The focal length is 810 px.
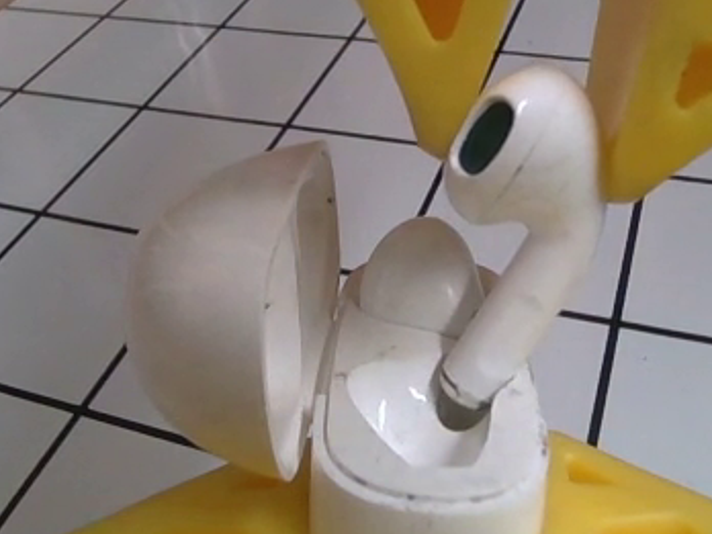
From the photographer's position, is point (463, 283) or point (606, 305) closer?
point (463, 283)

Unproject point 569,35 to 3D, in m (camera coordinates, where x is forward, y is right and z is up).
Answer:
(0.495, 0.135, 0.146)

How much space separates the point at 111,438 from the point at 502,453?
0.957 feet

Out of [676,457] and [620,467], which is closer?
[620,467]

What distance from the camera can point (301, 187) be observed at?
0.072 meters

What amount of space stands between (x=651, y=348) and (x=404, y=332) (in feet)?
0.896

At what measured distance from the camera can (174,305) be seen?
0.067 m

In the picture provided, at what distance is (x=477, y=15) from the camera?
61 millimetres

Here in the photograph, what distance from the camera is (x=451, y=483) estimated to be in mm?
64

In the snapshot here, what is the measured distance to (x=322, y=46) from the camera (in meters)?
0.528

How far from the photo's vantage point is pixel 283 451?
70 millimetres

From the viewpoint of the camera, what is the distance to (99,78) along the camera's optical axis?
0.534 m

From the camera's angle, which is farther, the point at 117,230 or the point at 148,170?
the point at 148,170

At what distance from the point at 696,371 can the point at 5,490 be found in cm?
27.0

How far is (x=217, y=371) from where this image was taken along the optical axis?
0.066 meters

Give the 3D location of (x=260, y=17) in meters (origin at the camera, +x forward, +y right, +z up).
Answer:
(0.567, -0.068, 0.178)
